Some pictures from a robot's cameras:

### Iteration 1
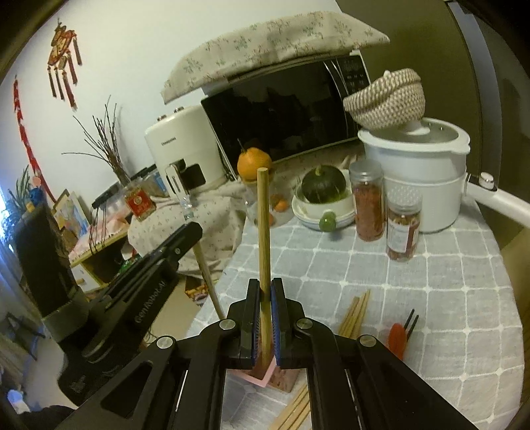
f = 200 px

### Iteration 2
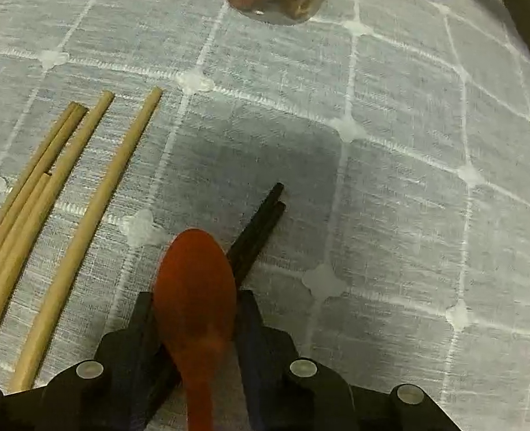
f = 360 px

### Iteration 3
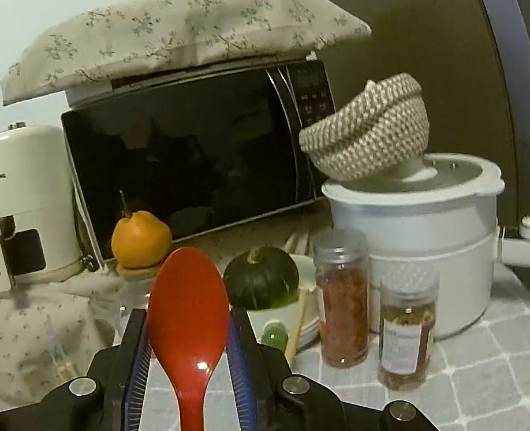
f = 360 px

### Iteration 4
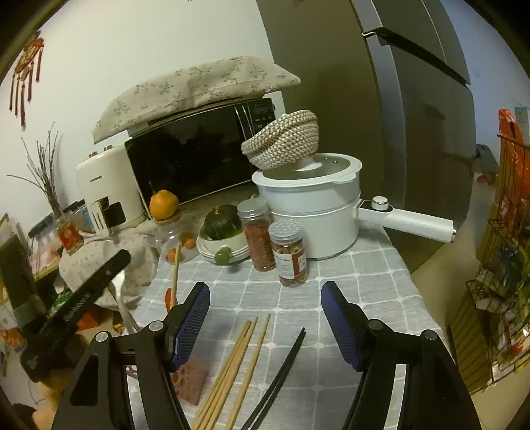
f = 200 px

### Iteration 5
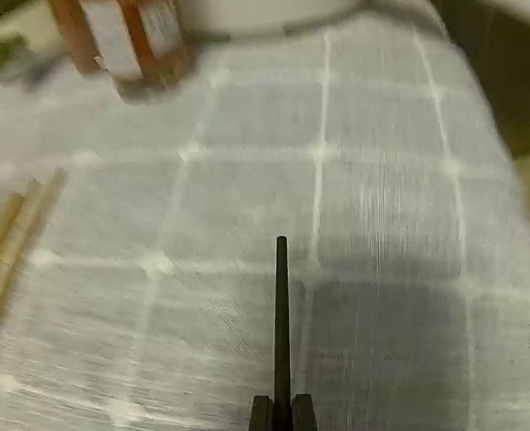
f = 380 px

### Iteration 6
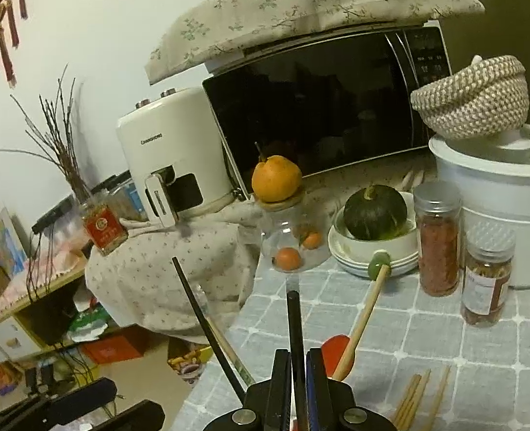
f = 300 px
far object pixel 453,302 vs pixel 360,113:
Pixel 360,113
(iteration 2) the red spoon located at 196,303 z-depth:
10.6 cm
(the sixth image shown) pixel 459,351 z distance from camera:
25.8 cm
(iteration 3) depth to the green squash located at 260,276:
42.1 cm
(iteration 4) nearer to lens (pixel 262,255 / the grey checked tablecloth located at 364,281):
The grey checked tablecloth located at 364,281
